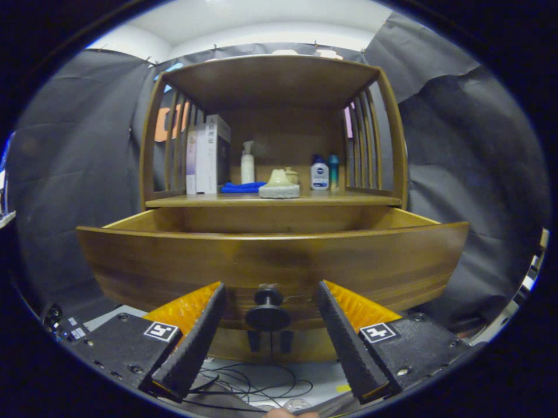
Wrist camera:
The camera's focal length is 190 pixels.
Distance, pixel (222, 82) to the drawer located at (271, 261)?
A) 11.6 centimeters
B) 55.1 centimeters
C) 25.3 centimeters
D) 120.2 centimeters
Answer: B
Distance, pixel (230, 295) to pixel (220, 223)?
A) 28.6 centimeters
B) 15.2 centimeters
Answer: A
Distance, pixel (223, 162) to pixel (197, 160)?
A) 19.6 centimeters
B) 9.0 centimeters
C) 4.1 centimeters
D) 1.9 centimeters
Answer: B
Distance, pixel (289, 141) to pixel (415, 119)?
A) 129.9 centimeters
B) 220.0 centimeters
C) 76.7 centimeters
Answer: C
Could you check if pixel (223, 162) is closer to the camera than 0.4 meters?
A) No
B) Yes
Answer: A
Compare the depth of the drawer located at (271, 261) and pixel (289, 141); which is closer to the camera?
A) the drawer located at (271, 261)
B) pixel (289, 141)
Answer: A
